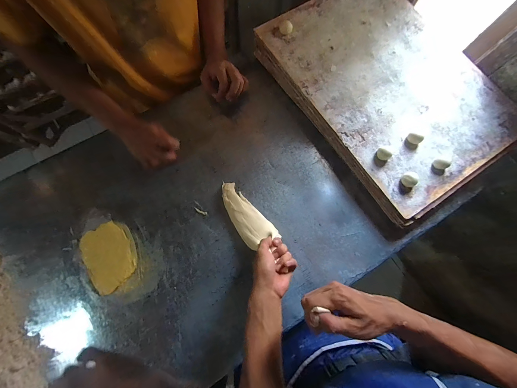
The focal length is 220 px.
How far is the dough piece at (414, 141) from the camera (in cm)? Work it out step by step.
Opposite edges: (420, 134), (408, 149)
Physical size ≈ 4.3 cm
Size in the image = sqrt((420 - 408)^2 + (149 - 134)^2) = 19 px
Distance from the camera = focal length * physical size / size in the image = 220 * 4.3 / 19 = 49.8 cm
